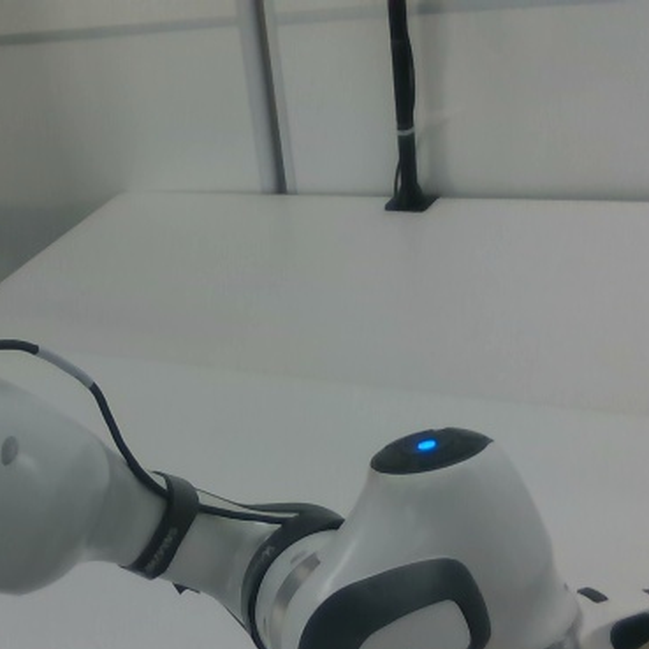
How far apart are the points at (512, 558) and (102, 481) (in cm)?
23.6
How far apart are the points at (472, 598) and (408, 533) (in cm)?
5.1
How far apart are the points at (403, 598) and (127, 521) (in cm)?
16.9
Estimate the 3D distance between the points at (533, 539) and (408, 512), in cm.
7.7
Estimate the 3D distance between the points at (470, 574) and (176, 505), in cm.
17.9
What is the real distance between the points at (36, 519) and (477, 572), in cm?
25.4
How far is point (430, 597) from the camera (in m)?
0.579
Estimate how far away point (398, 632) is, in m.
0.576
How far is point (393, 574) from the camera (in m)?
0.587
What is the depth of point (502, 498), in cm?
59.7
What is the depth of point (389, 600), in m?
0.578
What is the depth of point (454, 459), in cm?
59.2
